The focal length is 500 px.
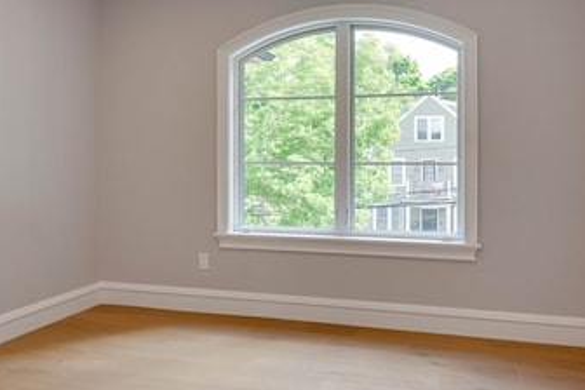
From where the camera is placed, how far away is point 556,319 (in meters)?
3.19

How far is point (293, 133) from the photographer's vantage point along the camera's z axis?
149 inches

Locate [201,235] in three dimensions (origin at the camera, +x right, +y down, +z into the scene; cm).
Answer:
(-70, 30, 396)

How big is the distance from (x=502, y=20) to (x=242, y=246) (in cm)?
243

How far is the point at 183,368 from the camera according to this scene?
2977 mm

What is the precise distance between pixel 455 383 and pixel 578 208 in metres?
1.37

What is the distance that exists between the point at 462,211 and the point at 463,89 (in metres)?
0.83

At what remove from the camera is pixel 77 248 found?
4.01m

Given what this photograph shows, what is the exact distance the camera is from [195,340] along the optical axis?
134 inches

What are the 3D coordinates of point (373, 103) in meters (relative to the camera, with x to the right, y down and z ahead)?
(0.59, -0.67, 3.57)

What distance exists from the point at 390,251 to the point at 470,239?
1.78 feet

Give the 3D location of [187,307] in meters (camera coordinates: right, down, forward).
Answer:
(-0.80, 0.85, 4.01)

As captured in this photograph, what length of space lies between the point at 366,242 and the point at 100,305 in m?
2.22

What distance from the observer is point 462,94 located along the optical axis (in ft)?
10.8

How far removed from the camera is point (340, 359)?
9.98ft

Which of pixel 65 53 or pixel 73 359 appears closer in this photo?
pixel 73 359

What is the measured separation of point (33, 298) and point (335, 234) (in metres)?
2.15

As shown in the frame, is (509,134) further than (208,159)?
No

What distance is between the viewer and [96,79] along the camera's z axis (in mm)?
4068

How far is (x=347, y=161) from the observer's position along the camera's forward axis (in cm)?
363

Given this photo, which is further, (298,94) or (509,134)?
(298,94)
